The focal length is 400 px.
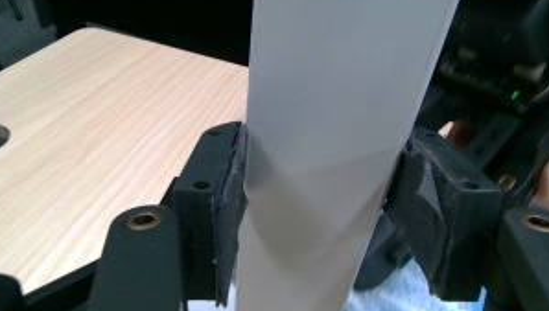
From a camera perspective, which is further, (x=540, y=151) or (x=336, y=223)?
(x=540, y=151)

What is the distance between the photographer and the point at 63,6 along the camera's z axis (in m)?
1.406

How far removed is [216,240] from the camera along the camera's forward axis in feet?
0.245

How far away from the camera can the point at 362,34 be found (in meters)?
0.079

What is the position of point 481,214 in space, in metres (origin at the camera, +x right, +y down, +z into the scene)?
(0.038, 0.011, 0.072)

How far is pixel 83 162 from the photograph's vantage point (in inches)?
15.00

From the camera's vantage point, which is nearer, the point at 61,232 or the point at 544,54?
the point at 544,54

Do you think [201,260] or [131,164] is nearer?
[201,260]

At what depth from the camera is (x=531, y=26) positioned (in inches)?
5.25

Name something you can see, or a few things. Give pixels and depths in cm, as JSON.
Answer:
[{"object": "lamp post", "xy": [328, 100], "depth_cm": 8.8}]

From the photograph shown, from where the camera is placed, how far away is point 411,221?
0.089 meters

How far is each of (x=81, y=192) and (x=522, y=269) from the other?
0.361 meters

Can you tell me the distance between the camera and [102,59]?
517mm

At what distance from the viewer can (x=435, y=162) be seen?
8.2 cm

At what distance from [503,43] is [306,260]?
0.354 ft

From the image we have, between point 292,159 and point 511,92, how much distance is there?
0.362 feet

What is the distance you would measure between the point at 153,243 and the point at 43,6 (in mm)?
1675

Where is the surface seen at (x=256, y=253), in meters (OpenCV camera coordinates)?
(-0.005, 0.031, 0.129)
